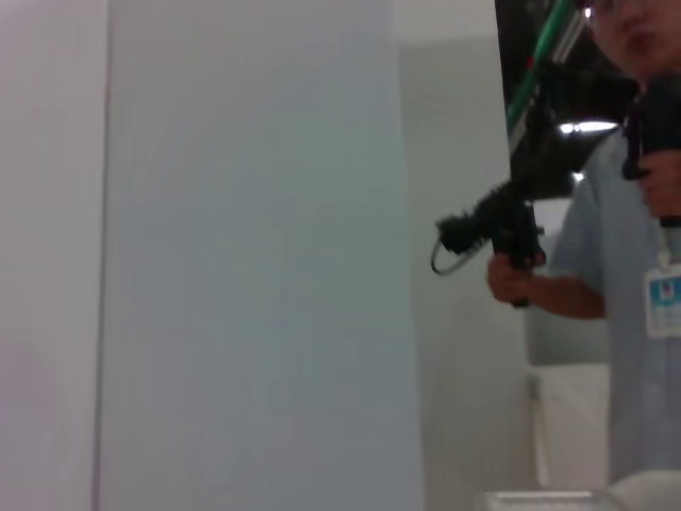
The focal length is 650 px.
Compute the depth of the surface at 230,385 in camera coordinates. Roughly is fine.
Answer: Around 79 cm.
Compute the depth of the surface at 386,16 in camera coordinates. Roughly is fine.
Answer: Around 86 cm.
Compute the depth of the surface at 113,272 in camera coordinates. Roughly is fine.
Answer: Around 83 cm.
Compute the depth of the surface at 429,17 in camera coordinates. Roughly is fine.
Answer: Around 198 cm.
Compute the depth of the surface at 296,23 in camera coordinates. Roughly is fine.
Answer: Around 86 cm.
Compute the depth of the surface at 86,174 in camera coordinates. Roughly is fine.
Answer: Around 79 cm.
